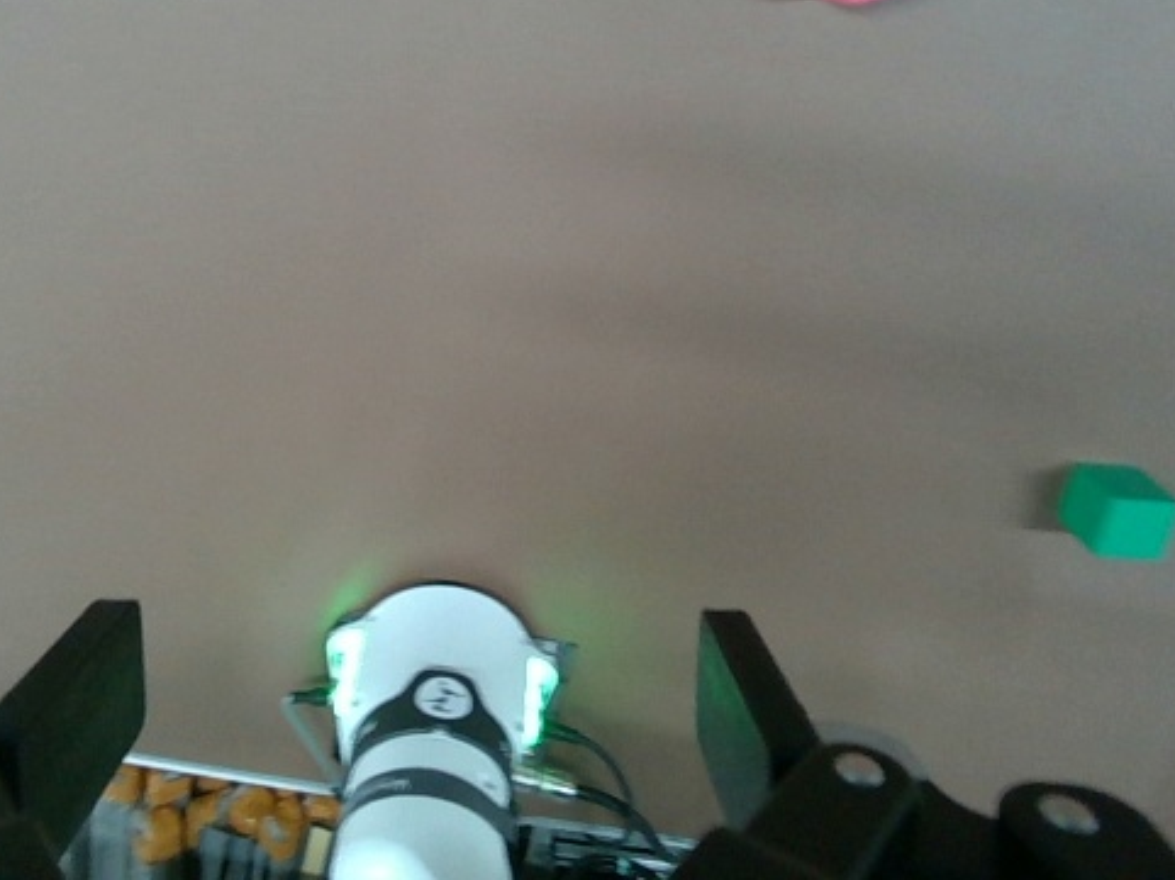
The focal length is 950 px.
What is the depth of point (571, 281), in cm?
66.7
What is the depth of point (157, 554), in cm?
76.2
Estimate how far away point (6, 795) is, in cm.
9.7
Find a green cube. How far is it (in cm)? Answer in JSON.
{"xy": [1115, 508], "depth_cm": 66.6}
